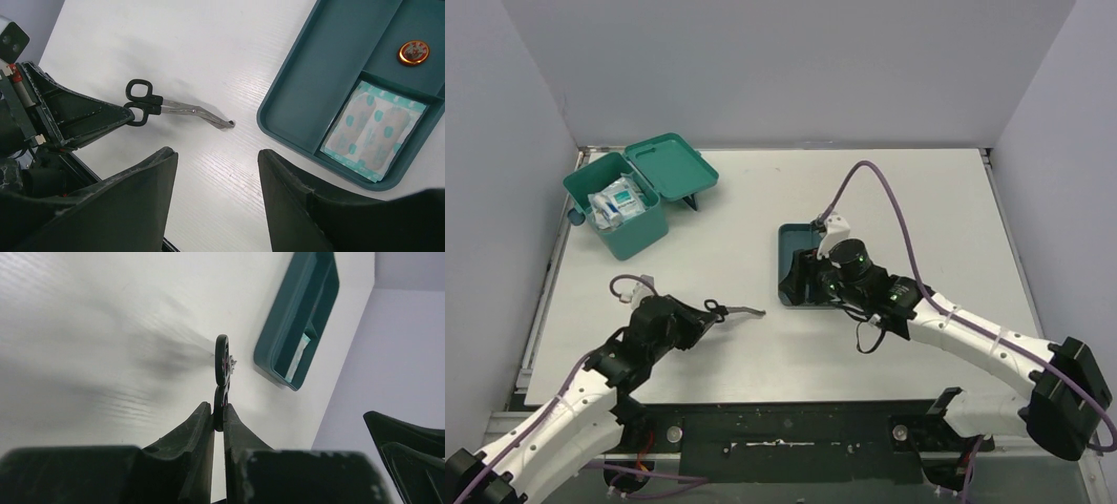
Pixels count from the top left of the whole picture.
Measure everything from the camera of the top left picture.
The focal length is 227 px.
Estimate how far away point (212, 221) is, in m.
0.310
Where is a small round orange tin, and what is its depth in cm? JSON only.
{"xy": [413, 51], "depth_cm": 23.3}
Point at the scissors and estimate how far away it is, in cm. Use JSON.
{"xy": [178, 109], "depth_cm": 31.9}
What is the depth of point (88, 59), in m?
0.450
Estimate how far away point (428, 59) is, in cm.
23.3
